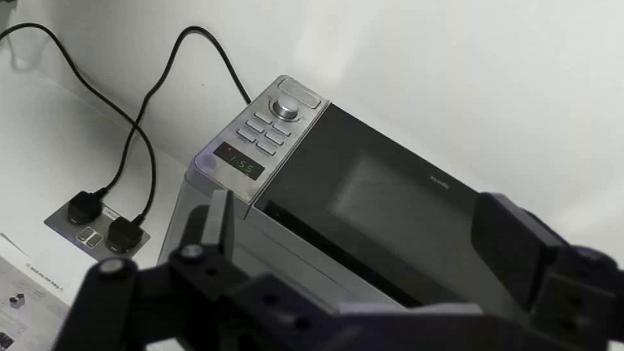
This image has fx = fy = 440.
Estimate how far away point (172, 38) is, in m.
0.70
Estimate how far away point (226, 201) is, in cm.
14.8
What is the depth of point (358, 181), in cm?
52.9
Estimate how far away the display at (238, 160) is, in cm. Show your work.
True size ≈ 5.4 cm
Opposite edges: (218, 146), (259, 174)
Apparent size = √((259 − 218)² + (174 − 146)²) = 50 px
Distance = focal length × true size ÷ apparent size = 440 × 5.4 ÷ 50 = 47.5 cm
